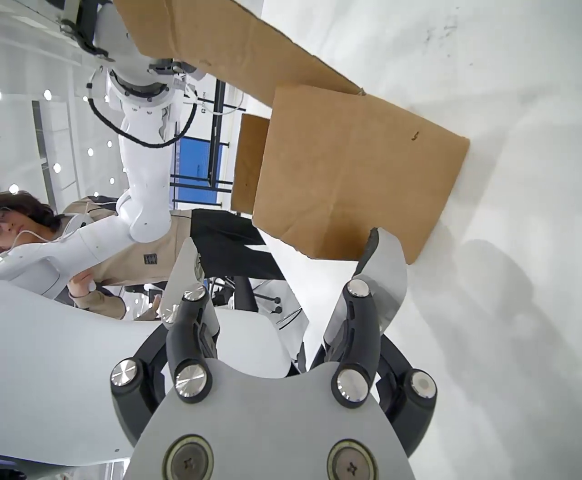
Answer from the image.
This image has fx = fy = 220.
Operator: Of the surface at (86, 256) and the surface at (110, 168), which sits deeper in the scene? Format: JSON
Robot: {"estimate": "surface at (110, 168)"}
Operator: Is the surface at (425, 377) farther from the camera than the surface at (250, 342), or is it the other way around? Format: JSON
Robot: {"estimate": "surface at (250, 342)"}
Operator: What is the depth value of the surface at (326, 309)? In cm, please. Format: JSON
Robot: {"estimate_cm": 23.5}
